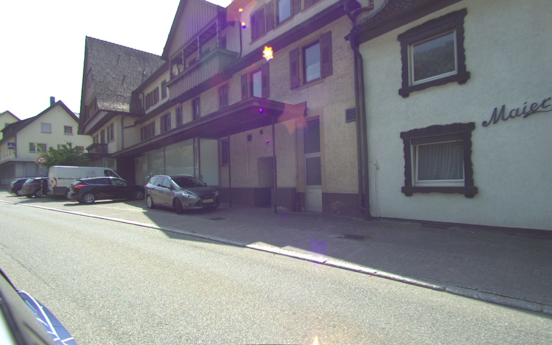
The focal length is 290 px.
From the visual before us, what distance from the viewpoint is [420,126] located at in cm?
754

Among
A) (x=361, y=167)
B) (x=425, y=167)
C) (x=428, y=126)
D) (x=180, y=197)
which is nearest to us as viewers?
(x=428, y=126)

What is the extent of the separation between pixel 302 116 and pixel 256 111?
1804mm

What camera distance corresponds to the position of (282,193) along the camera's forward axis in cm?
1111

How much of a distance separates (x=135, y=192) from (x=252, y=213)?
407 inches

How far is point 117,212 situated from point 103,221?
198 centimetres

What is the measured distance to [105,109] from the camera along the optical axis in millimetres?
23178

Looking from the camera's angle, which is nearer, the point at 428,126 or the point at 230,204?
the point at 428,126

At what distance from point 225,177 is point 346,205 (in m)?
7.40

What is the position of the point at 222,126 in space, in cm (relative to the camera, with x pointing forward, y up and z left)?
(1221, 186, 212)

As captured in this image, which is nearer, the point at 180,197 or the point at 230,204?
the point at 180,197

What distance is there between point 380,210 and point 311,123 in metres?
4.02

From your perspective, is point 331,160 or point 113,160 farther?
point 113,160

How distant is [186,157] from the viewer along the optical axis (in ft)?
60.1

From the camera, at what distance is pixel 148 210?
40.7ft

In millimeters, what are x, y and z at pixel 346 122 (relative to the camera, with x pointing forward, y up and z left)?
(9217, 1536, -2398)

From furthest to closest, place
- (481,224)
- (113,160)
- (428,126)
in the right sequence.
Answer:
(113,160), (428,126), (481,224)

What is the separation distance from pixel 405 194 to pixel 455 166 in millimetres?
1359

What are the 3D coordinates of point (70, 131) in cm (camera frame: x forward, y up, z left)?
(4289, 579, 3003)

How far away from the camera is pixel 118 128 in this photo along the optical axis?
2452 centimetres

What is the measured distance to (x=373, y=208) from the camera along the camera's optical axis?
855 cm

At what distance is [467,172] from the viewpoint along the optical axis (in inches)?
264

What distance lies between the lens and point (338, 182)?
949cm
